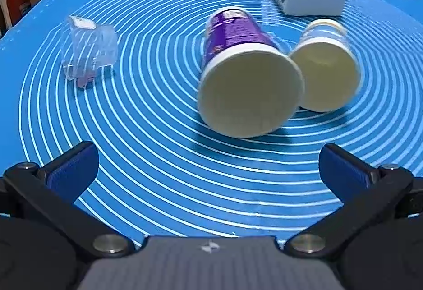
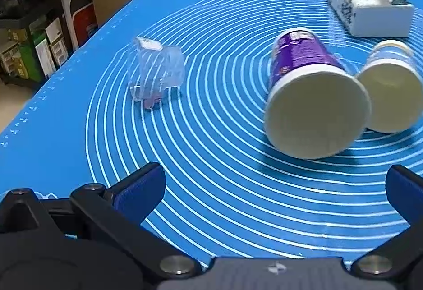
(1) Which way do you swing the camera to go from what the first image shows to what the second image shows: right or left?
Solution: left
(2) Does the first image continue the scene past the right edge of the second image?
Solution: yes
